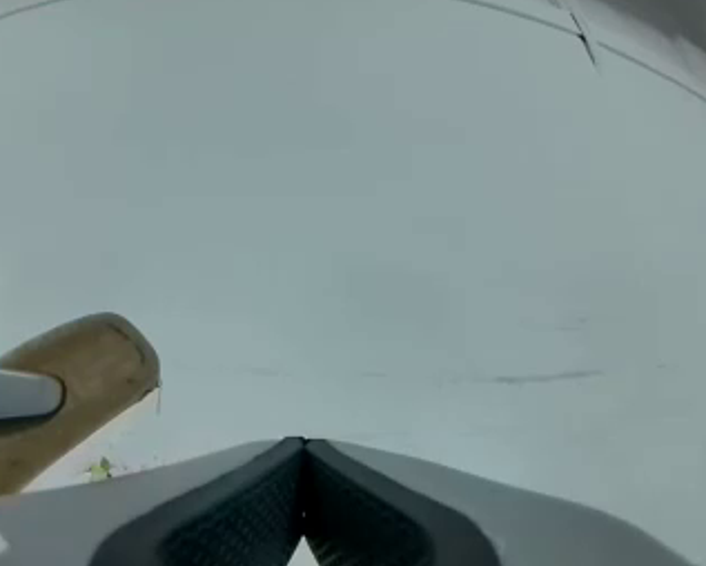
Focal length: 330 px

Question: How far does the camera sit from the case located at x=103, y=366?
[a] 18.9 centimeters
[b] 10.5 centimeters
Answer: [a] 18.9 centimeters

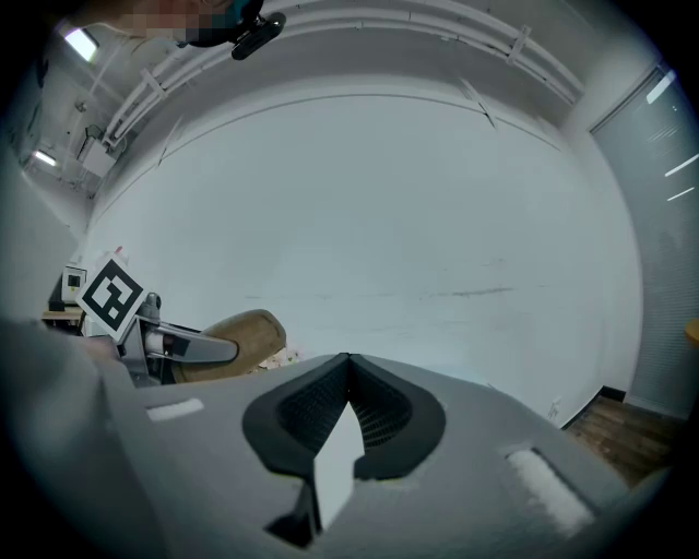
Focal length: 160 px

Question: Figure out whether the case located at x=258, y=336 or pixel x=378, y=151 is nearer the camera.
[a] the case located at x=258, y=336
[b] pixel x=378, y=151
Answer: [a] the case located at x=258, y=336

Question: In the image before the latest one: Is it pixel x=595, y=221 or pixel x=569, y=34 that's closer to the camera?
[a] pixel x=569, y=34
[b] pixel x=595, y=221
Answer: [b] pixel x=595, y=221

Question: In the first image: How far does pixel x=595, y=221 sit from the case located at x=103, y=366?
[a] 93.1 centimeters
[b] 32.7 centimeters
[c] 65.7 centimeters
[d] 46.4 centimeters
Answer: [a] 93.1 centimeters

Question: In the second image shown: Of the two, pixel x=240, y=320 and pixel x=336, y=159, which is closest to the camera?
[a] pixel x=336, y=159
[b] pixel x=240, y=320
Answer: [b] pixel x=240, y=320

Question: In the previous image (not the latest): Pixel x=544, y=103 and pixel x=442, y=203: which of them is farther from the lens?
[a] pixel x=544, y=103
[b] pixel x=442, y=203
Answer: [a] pixel x=544, y=103

